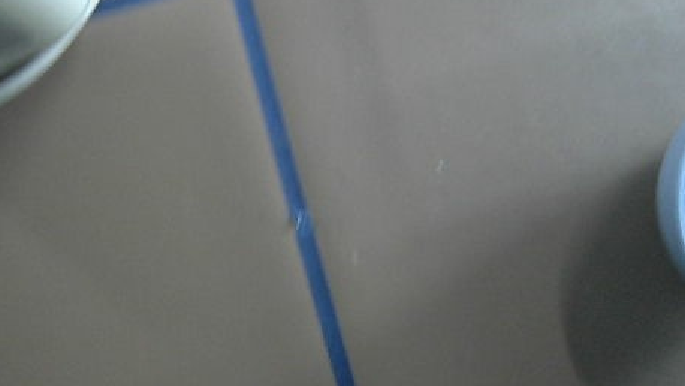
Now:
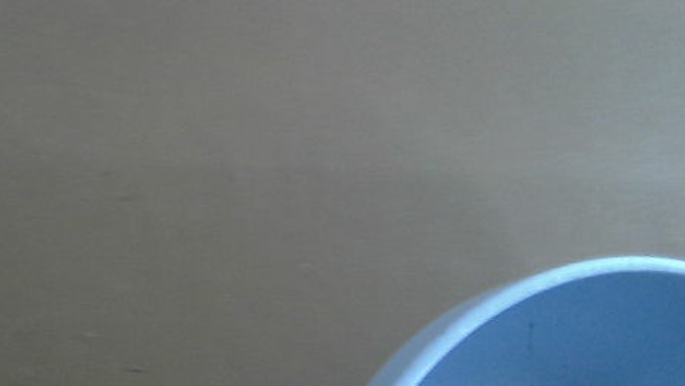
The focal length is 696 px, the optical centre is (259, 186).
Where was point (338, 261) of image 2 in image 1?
out of view
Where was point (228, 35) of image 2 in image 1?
out of view
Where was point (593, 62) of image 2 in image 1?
out of view
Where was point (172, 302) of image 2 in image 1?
[648, 103]
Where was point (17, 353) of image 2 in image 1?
[567, 161]
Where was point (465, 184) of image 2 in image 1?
out of view
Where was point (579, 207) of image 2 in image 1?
out of view
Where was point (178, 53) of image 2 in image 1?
out of view
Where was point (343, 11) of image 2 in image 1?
out of view
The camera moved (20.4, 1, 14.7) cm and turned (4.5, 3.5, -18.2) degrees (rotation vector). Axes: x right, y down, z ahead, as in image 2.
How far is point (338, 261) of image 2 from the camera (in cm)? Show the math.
Match in image 1: out of view, so can't triangulate
Depth by eye ≈ 22.4 cm
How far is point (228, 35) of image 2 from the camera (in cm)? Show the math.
Match in image 1: out of view, so can't triangulate
Depth by eye ≈ 22.8 cm
